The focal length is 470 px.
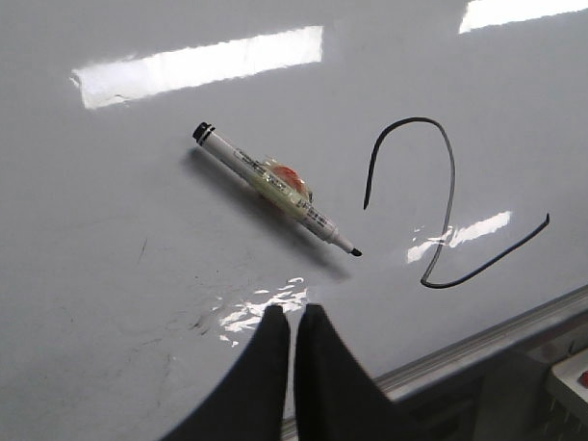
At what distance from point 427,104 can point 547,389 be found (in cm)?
34.3

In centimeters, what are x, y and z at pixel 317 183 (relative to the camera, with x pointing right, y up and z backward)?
(1.7, 2.7, -34.5)

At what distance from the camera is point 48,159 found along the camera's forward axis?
0.931 ft

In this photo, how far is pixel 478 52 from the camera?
429 millimetres

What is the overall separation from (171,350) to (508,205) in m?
0.291

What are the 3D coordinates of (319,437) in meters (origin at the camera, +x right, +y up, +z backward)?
(0.004, -0.032, -0.072)

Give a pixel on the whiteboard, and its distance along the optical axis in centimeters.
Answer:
[101, 281], 28.1 centimeters

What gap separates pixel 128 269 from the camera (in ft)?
0.942

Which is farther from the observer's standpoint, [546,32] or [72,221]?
[546,32]

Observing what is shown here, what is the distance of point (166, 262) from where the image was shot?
0.970ft

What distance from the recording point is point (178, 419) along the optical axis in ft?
0.915

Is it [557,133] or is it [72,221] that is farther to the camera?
[557,133]

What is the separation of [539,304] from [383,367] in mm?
151

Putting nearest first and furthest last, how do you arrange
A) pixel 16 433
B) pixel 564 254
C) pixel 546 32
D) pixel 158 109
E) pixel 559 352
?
pixel 16 433
pixel 158 109
pixel 564 254
pixel 546 32
pixel 559 352

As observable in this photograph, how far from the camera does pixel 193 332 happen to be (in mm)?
292

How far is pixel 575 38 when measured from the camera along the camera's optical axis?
0.478m

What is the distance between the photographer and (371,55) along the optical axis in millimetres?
386

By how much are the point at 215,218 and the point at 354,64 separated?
0.567 feet
